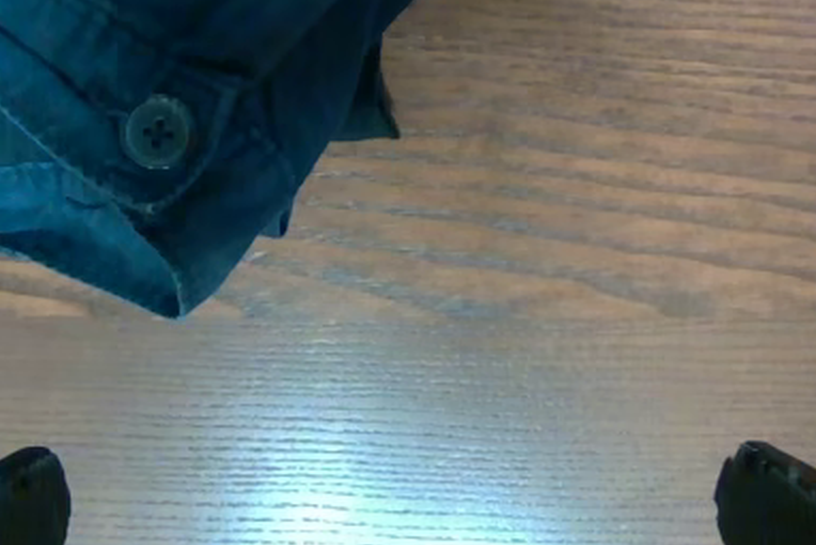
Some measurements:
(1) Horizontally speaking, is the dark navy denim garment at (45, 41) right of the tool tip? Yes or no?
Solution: no
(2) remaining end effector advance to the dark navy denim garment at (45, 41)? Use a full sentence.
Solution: Along the gripper's pointing direction, the dark navy denim garment at (45, 41) lies ahead of the fingertips by 8.4 cm.
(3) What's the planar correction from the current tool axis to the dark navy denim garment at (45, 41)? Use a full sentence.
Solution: It's 7.6 cm left and 4.4 cm up in the gripper's frame.
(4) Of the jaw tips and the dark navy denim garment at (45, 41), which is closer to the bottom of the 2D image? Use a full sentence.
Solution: The jaw tips are nearer the bottom of the 2D image than the dark navy denim garment at (45, 41).
